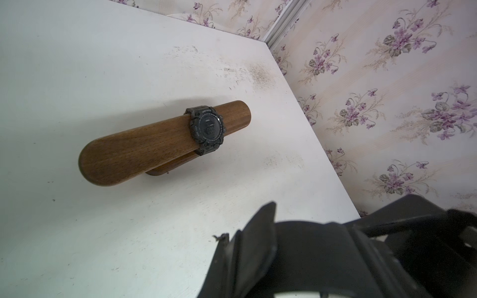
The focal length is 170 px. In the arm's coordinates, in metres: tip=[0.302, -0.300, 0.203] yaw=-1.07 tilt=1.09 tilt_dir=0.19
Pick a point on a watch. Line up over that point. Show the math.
Watch: pixel (206, 125)
Going straight down, the gripper lands at: (167, 248)
Gap right in the picture ~ 0.006 m
Gap up in the picture ~ 0.139 m
Picture right, in the arm's axes = (cos(yaw), sin(yaw)) = (cos(-1.07), sin(-1.07)) = (0.480, -0.877)
Picture up, in the arm's axes = (-sin(yaw), cos(yaw)) = (0.877, 0.480)
Move = gap right * picture right + gap up * picture up = 0.006 * (0.480, -0.877) + 0.139 * (0.877, 0.480) = (0.125, 0.061) m
New position = tip + move = (0.302, -0.300) + (0.125, 0.061) = (0.427, -0.239) m
Length of the move = sqrt(0.125**2 + 0.061**2) = 0.139 m
Lined up before the move (within 0.02 m)? 0.139 >= 0.02, so no
